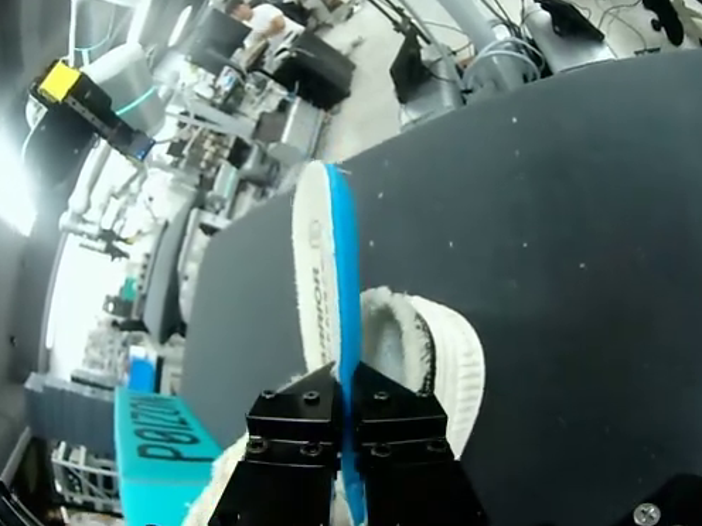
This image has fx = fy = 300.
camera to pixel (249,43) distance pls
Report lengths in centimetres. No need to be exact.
Its depth is about 179cm.
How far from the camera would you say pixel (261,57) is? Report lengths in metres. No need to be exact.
Close to 1.79m.
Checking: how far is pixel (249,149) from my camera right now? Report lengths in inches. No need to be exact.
Depth: 88in.
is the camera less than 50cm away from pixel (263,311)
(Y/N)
Y
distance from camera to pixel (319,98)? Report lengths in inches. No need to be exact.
77in or so.
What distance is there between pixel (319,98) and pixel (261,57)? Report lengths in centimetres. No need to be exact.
approx 58cm
